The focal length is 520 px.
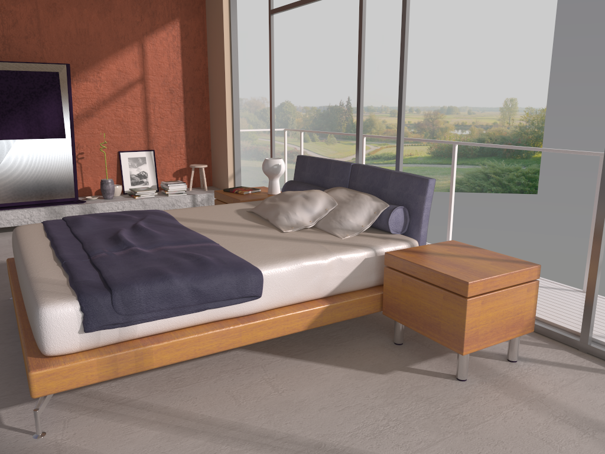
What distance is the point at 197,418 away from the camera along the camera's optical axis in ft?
7.88

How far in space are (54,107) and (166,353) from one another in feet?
14.6

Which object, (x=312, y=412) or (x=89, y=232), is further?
(x=89, y=232)

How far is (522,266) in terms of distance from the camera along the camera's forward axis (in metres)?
2.79

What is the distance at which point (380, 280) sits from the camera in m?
3.21

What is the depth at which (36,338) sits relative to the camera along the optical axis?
91.1 inches

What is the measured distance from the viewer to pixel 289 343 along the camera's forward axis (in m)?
3.16

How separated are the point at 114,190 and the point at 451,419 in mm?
5331

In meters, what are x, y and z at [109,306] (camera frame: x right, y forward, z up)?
(-0.87, 2.35, -0.36)

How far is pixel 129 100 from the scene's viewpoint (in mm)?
6687

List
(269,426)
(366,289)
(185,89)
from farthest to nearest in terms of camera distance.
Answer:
(185,89)
(366,289)
(269,426)

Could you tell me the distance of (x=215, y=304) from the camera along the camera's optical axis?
2.62 meters

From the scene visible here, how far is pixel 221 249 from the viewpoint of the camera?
3.06 meters

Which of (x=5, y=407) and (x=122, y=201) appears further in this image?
(x=122, y=201)

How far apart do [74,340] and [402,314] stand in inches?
67.3

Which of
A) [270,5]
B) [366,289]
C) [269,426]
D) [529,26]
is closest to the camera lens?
[269,426]

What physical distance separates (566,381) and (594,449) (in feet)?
1.89

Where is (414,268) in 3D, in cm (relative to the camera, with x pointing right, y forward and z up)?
(61, 285, -22)

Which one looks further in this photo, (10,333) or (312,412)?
(10,333)

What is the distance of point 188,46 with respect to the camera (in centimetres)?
695

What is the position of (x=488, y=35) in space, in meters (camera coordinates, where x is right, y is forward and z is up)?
(7.67, 21.56, 7.87)

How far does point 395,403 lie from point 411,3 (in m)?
22.1

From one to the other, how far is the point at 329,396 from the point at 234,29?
5.31 metres
